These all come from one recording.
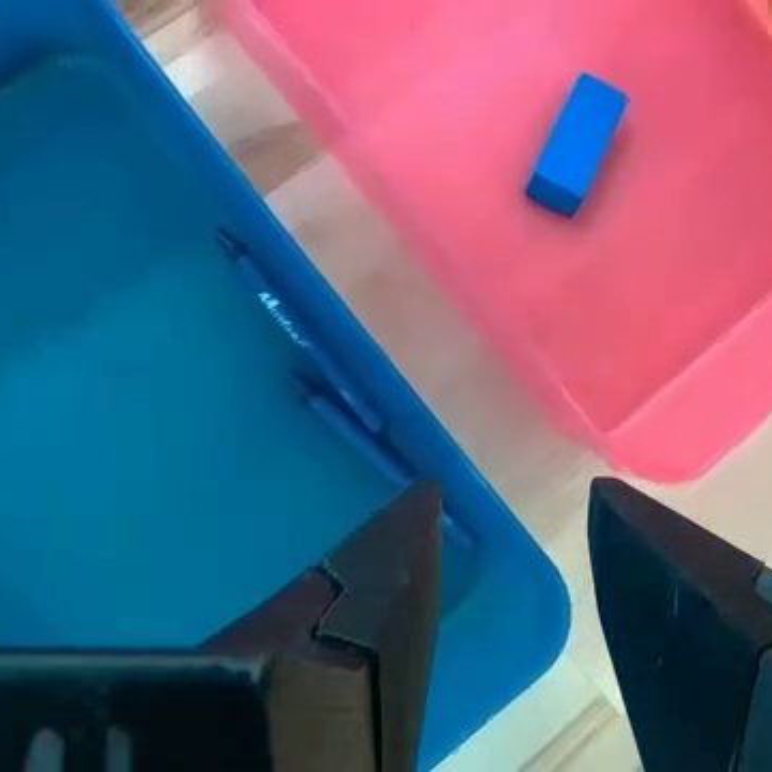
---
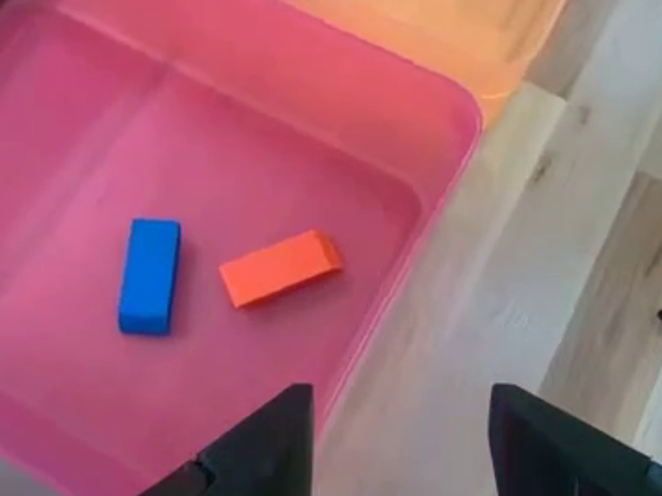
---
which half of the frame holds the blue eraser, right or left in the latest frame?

left

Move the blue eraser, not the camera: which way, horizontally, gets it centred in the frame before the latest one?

left

